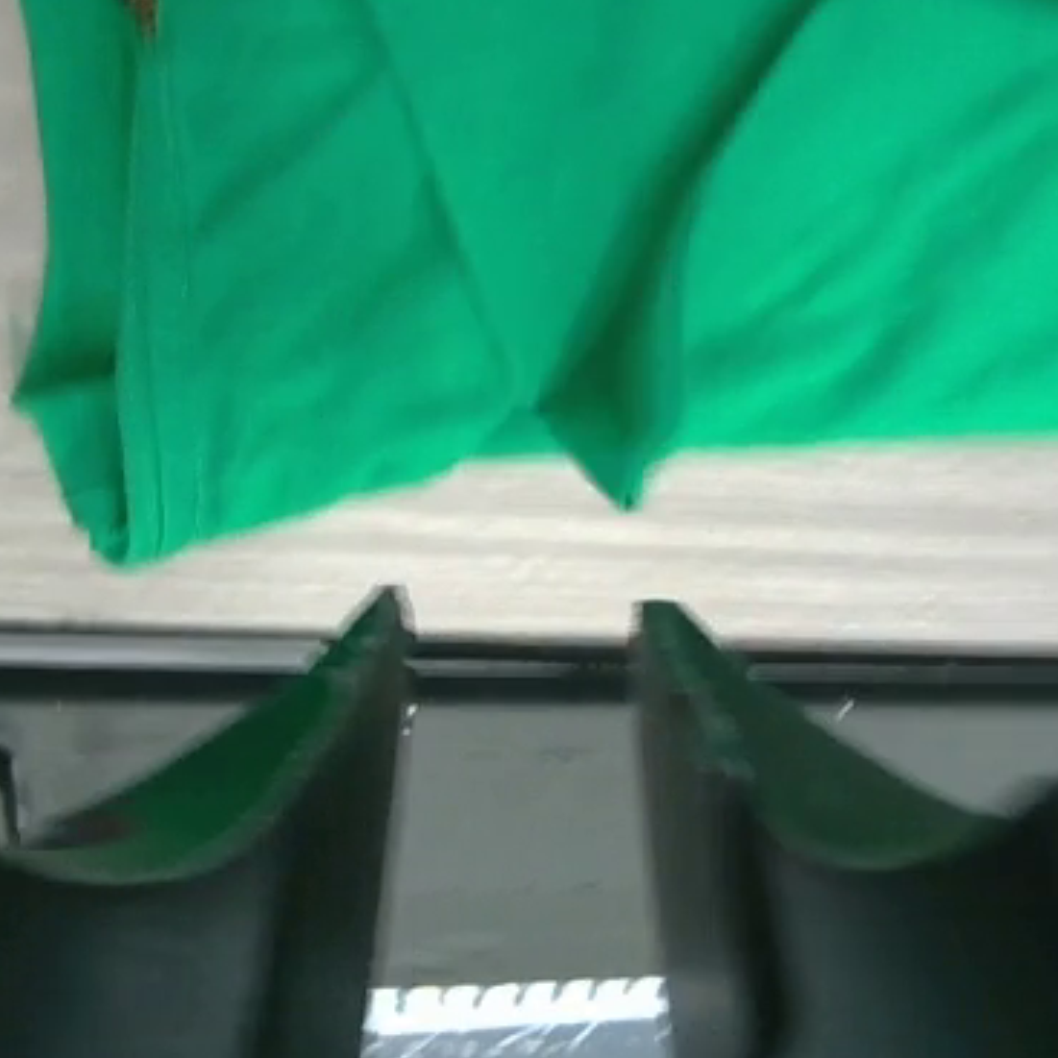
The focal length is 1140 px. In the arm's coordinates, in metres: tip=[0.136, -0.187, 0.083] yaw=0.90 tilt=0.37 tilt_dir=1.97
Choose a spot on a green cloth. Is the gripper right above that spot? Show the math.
Green cloth: at (612, 128)
Spot straight below the gripper: (460, 384)
Gap right in the image ~ 0.027 m
Gap up in the image ~ 0.045 m
Image right, in the arm's axes = (cos(yaw), sin(yaw)) = (cos(0.90), sin(0.90)) = (0.622, 0.783)
Image up, in the arm's axes = (-sin(yaw), cos(yaw)) = (-0.783, 0.622)
Move = gap right * image right + gap up * image up = 0.027 * (0.622, 0.783) + 0.045 * (-0.783, 0.622) = (-0.018, 0.049) m
Goal = tip + move = (0.136, -0.187) + (-0.018, 0.049) = (0.118, -0.138) m
Distance to move = sqrt((-0.018)**2 + 0.049**2) = 0.052 m
Lined up (within 0.02 m)? 0.052 >= 0.02, so no
